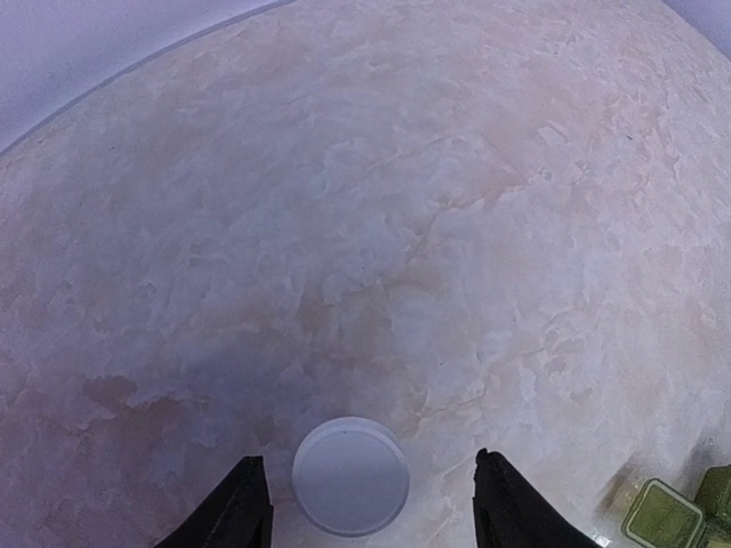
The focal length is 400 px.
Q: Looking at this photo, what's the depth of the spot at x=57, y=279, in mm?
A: 163 mm
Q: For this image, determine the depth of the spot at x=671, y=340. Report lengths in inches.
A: 6 in
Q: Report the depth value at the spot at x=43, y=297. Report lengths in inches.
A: 6 in
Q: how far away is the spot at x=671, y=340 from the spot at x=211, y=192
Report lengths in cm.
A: 24 cm
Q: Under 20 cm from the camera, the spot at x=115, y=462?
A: Yes
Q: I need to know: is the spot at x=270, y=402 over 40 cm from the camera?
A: No
